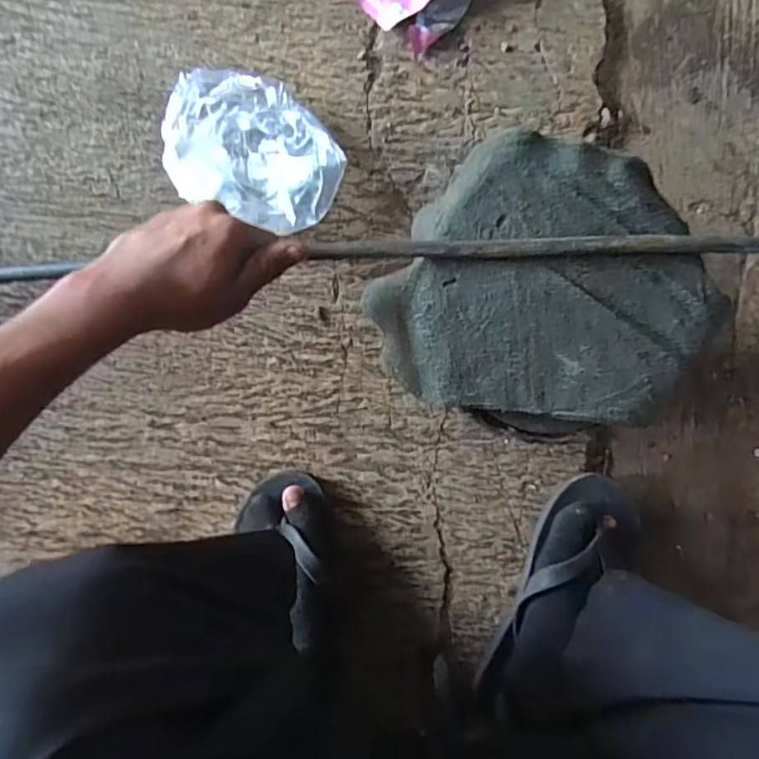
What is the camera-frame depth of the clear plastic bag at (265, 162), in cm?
56.8
